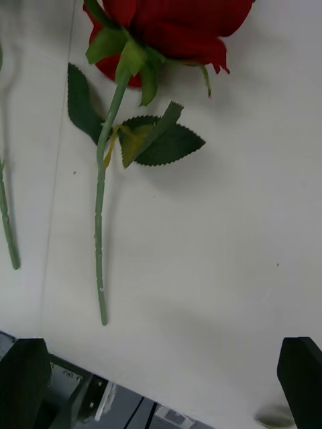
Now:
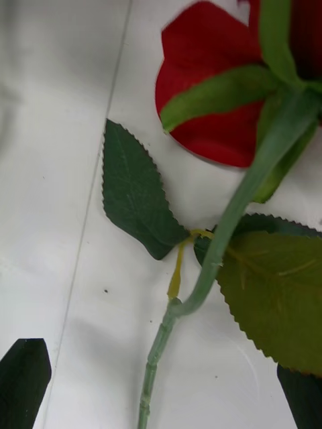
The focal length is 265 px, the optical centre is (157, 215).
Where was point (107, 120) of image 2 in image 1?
[68, 63]
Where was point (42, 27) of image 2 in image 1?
[33, 10]
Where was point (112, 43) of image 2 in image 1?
[68, 18]
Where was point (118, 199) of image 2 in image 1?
[75, 109]
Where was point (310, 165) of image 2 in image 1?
[176, 86]
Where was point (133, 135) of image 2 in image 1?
[80, 70]
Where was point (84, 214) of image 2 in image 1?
[60, 122]
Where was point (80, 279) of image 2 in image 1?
[60, 165]
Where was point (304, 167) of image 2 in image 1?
[172, 87]
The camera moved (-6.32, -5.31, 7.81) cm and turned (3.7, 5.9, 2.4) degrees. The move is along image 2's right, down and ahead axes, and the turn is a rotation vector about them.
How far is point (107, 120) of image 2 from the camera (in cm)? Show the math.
In image 1: (68, 63)
Lens distortion: small
Without the rotation = (68, 63) rotated by (-3.7, -5.9, -2.4) degrees = (34, 84)
Shift in x = 34 - 107 = -73 px
Pixels from centre = 34 - 157 = -123 px
Depth = (focal length · move right - pixels from centre · move ahead) / shift = (265 · (-6.32) - (-123) · 7.81) / (-73) = (-1674.8 - (-960.63)) / (-73) = -714.17 / (-73) = 9.8 cm
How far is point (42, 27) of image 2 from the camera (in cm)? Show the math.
In image 1: (33, 10)
Lens distortion: too large to triangulate
Depth by eye ≈ 8.9 cm
